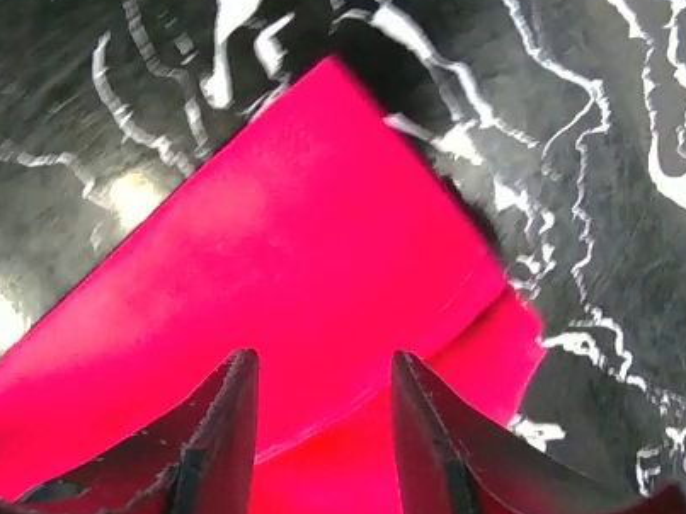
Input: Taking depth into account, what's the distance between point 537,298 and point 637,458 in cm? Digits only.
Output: 7.0
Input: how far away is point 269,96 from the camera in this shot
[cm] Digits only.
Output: 16.9
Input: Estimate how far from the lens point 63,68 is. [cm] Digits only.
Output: 16.7
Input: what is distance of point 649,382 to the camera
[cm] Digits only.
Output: 20.2
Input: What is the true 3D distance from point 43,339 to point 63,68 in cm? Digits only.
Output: 7.8
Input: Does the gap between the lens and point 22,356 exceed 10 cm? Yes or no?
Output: Yes
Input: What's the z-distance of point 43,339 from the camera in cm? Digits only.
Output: 19.3
